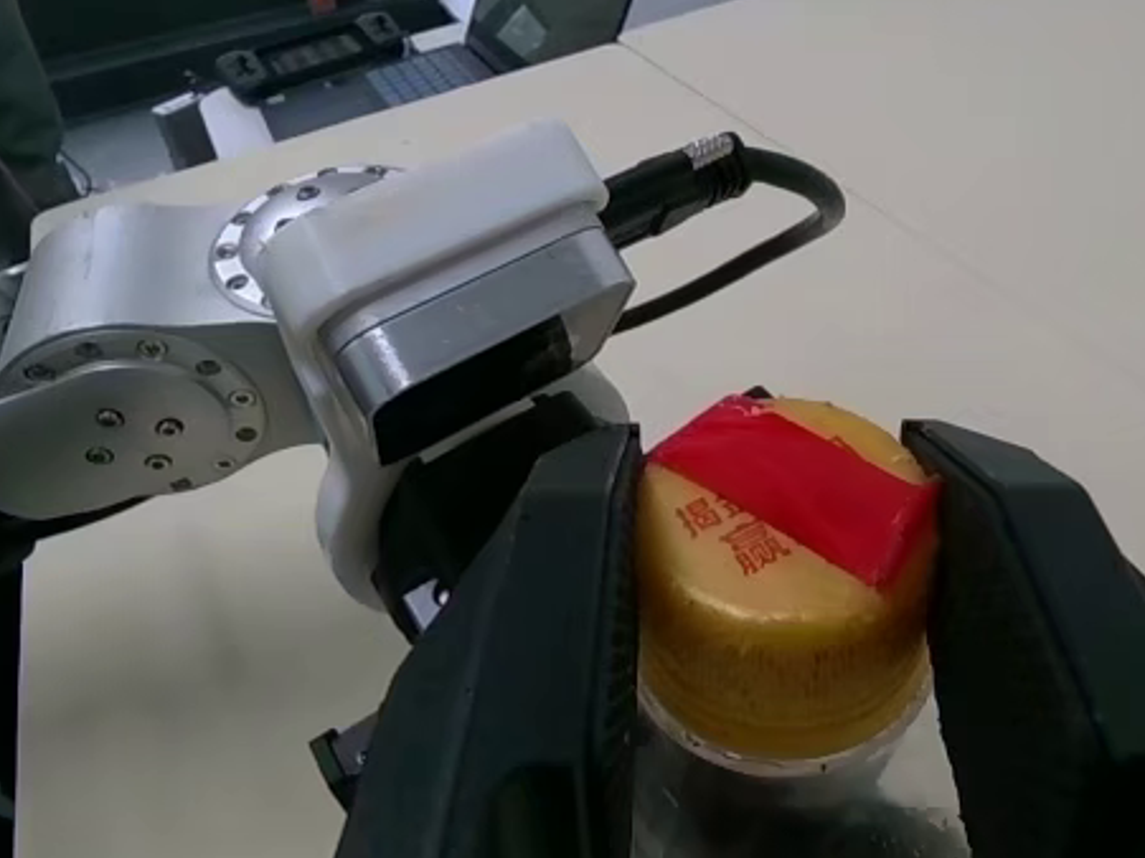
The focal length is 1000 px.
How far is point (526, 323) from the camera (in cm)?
13.1
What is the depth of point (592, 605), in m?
0.068
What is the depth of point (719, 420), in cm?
9.7
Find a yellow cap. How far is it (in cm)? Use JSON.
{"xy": [775, 653], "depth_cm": 8.1}
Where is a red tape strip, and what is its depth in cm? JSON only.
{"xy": [821, 493], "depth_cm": 8.9}
